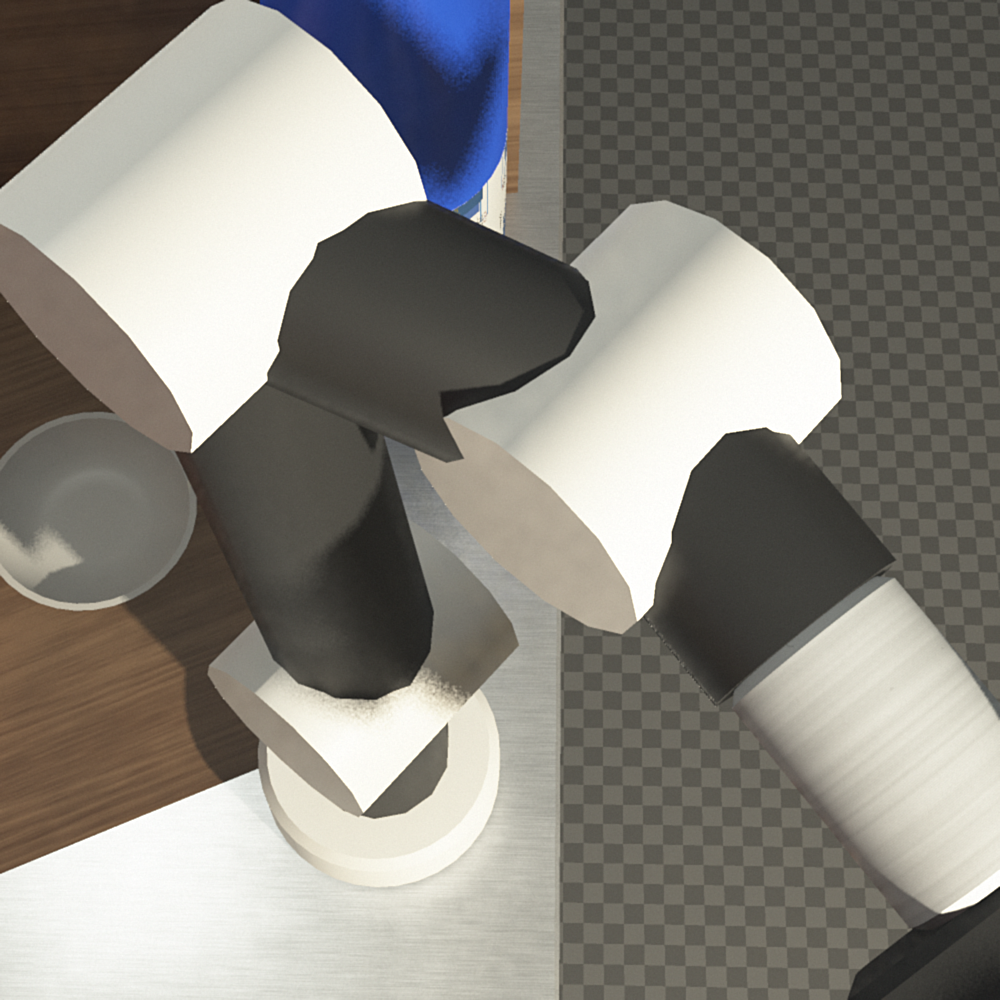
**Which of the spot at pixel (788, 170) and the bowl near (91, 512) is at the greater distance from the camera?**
spot at pixel (788, 170)

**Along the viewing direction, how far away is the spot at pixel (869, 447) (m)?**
1.7

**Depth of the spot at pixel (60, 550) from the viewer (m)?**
0.9

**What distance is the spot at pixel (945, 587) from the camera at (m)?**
1.7

